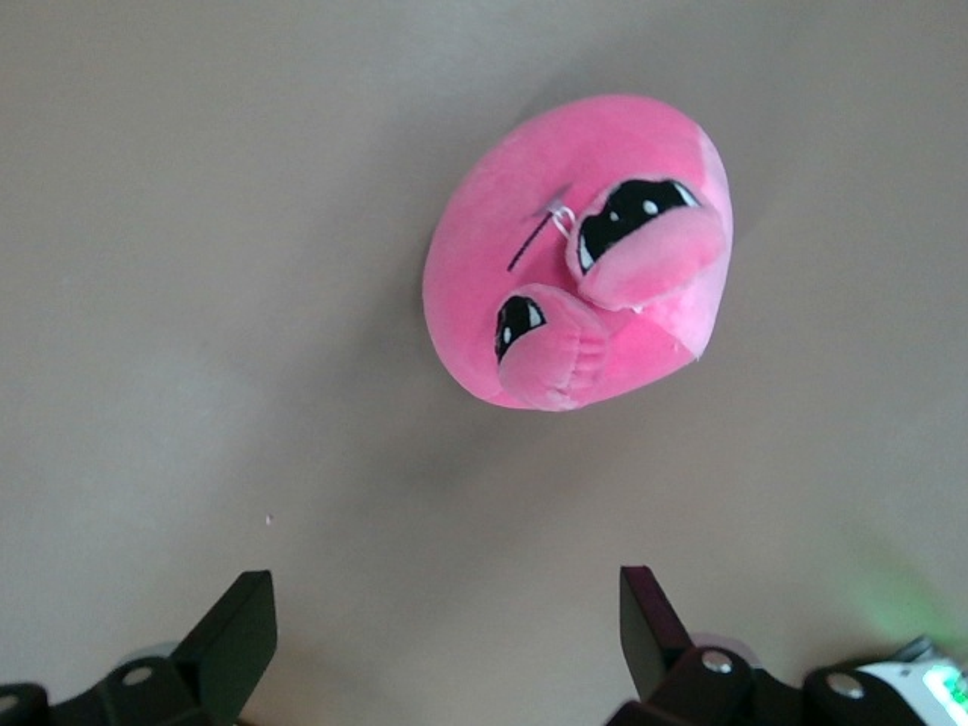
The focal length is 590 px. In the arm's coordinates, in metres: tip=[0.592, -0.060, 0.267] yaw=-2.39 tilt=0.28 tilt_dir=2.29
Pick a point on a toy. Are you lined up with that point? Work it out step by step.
Toy: at (583, 273)
Where the gripper would land: (466, 362)
Error right in the image ~ 0.050 m
Error up in the image ~ 0.062 m
Image right, in the arm's axes = (cos(yaw), sin(yaw)) = (cos(-2.39), sin(-2.39)) = (-0.731, -0.683)
Image up, in the arm's axes = (-sin(yaw), cos(yaw)) = (0.683, -0.731)
Move = error right * image right + error up * image up = 0.050 * (-0.731, -0.683) + 0.062 * (0.683, -0.731) = (0.006, -0.079) m
New position = tip + move = (0.592, -0.060) + (0.006, -0.079) = (0.598, -0.139) m
Distance to move = sqrt(0.006**2 + (-0.079)**2) = 0.079 m
Lined up (within 0.02 m)? 0.079 >= 0.02, so no
